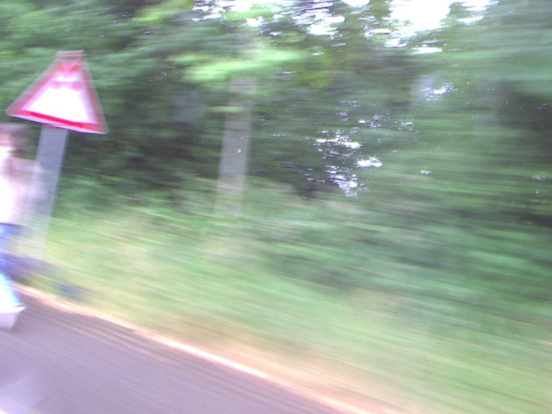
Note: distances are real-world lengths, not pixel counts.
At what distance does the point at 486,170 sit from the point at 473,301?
59.6 inches

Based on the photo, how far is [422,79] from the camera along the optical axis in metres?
11.0

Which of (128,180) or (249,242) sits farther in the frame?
(128,180)

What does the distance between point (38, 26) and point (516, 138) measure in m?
6.70

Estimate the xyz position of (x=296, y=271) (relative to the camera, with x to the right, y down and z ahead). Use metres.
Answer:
(0.26, 0.74, 6.77)

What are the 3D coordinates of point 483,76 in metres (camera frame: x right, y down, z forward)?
(1.81, -1.10, 4.68)

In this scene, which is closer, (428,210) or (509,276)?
(509,276)

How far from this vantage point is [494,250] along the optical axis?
4825 mm

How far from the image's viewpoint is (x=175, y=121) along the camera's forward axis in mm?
9239

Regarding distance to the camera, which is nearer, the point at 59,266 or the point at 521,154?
the point at 521,154

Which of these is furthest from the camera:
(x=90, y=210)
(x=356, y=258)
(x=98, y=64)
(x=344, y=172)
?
(x=344, y=172)

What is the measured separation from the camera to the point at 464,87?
6.05m

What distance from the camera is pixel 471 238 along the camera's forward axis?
5.56 metres

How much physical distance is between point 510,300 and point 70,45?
750 centimetres

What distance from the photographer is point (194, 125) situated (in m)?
9.73

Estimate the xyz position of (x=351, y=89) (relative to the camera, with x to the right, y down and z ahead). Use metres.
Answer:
(1.51, -2.24, 11.00)

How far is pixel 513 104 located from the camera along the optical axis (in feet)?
17.4

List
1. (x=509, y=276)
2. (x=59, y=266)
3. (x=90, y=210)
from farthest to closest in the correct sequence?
(x=90, y=210), (x=59, y=266), (x=509, y=276)

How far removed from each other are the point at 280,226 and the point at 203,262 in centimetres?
104

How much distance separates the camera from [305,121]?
37.5 feet

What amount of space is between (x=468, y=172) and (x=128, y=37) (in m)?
6.00

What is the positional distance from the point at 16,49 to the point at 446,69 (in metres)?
6.76

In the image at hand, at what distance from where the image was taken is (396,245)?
5.69m
